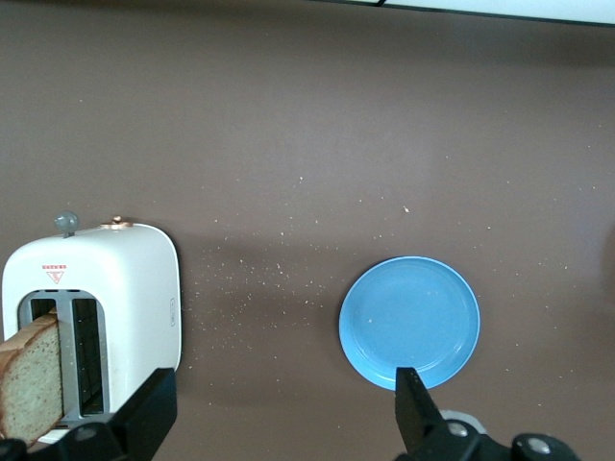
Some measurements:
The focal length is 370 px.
how much to move the arm left or right and up or down so it lines up with the slice at pixel (29, 385) Answer: Left: 24.9 centimeters and down: 9.2 centimeters.
How far forward, along the gripper's axis, is the slice at pixel (29, 385) from the tips of the jaws? Answer: 16.8 centimeters.
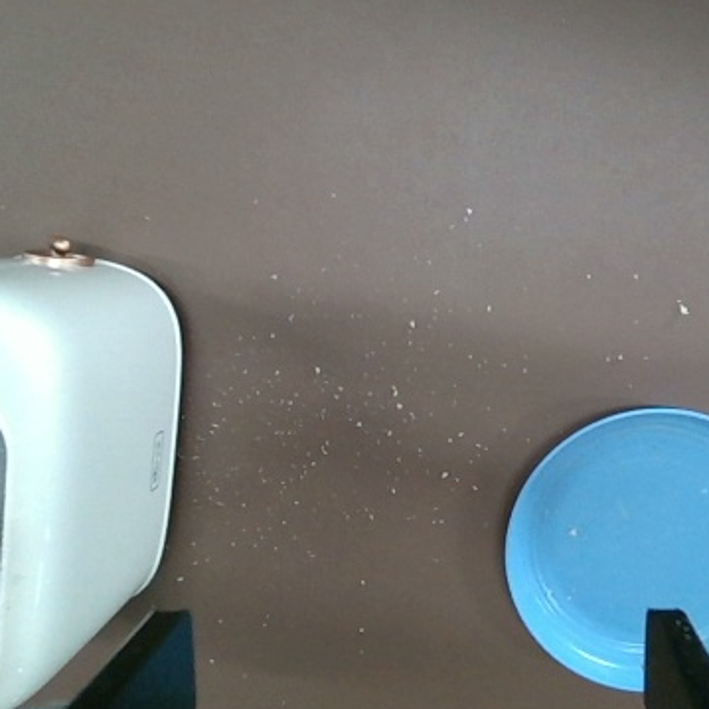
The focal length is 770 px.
how much to move the arm left or right and up or down so it lines up with the toaster at pixel (50, 427) Answer: Left: 18.5 centimeters and up: 0.3 centimeters.
How far forward, along the gripper's axis, is the toaster at pixel (50, 427) from the tips of the jaws? Answer: 19.0 centimeters.
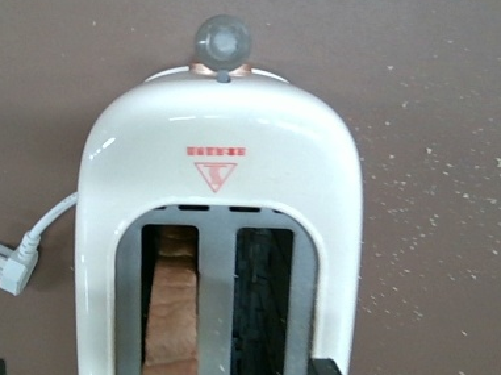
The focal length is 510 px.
how much to move the arm left or right and up or down so it lines up with the toaster at pixel (213, 184) Answer: Right: 2.0 centimeters and up: 5.4 centimeters.
How far forward, along the gripper's axis, is the toaster at pixel (213, 184) from the tips of the jaws? Answer: 5.3 centimeters.
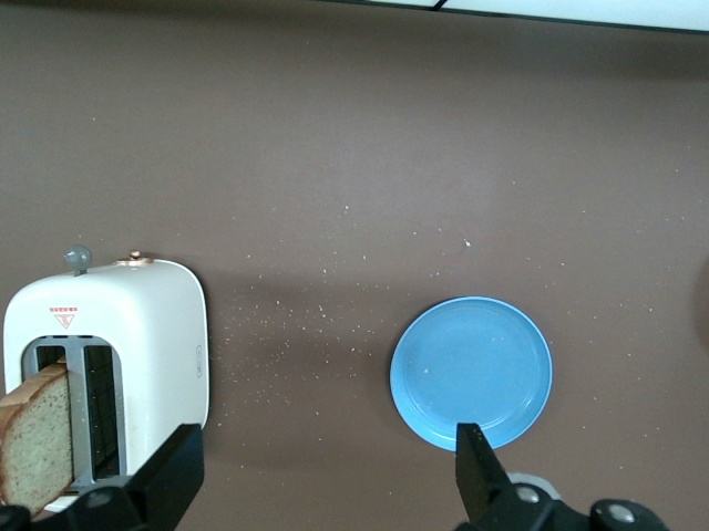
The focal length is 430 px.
How far forward, along the gripper's axis, is the blue plate at pixel (472, 370) from the tips of the jaws? Answer: 36.9 centimeters.
